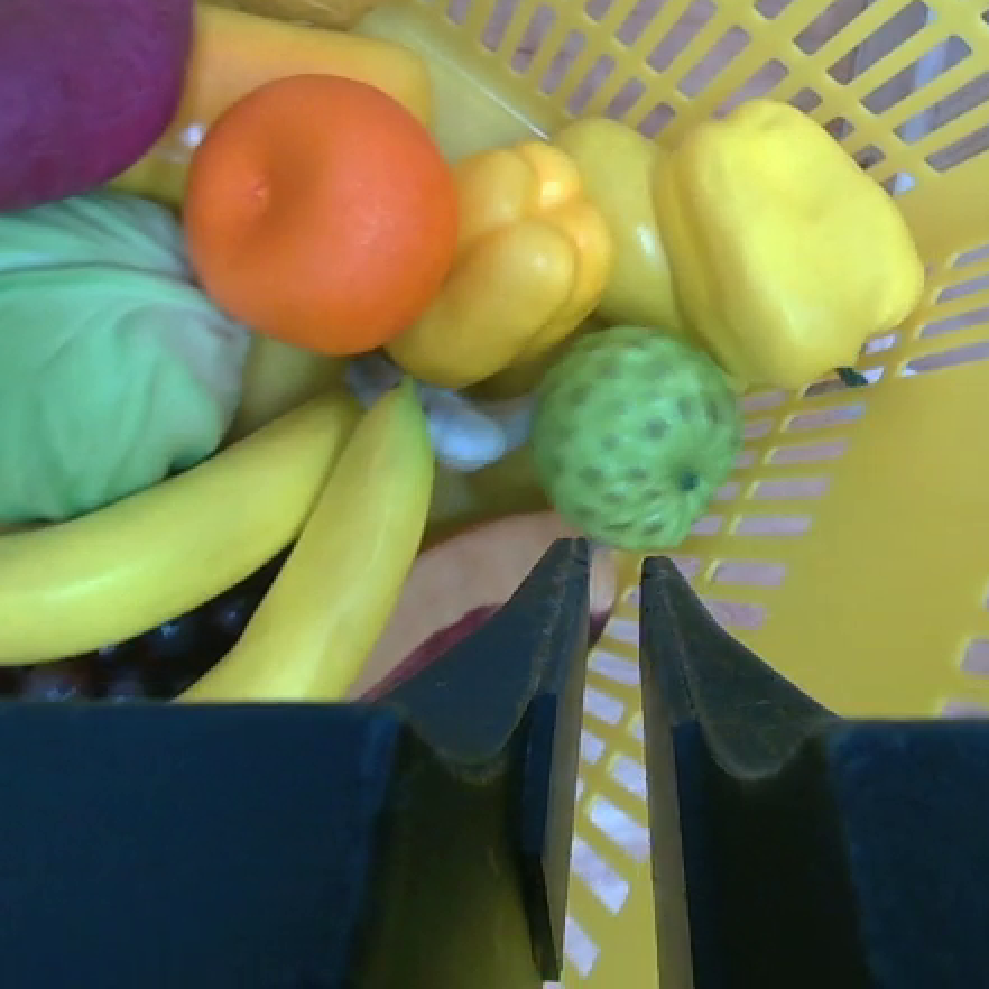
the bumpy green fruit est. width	7 cm
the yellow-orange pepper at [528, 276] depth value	28 cm
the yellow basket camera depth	23 cm
